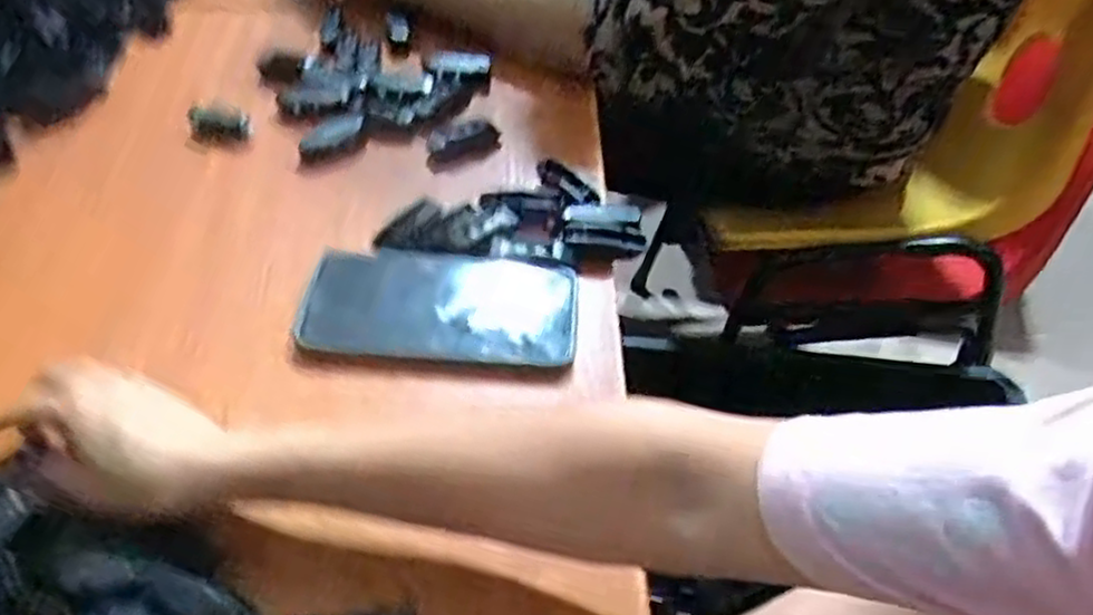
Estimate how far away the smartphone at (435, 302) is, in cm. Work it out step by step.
Edges: (301, 298), (577, 318)
Real size parallel to the image plane ≈ 16.7 cm
Size in the image = √((577 − 301)² + (318 − 298)²) = 277 px
Focal length ≈ 820 px
Depth = focal length × real size / size in the image = 820 × 16.7 / 277 = 49.4 cm
